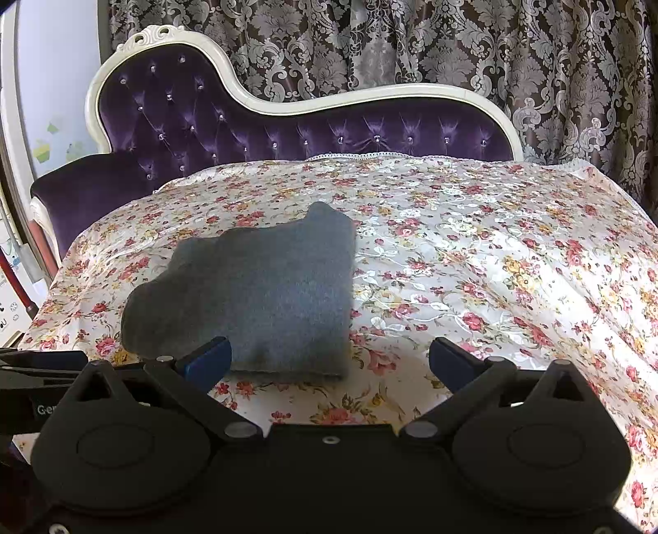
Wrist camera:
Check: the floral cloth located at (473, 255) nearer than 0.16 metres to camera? no
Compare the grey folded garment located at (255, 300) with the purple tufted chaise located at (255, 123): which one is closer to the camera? the grey folded garment
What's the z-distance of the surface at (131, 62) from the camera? 0.634 metres
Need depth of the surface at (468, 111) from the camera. 0.671 metres
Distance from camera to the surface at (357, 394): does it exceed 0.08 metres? yes
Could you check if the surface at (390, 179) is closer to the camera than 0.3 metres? no
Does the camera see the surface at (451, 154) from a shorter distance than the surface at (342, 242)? no
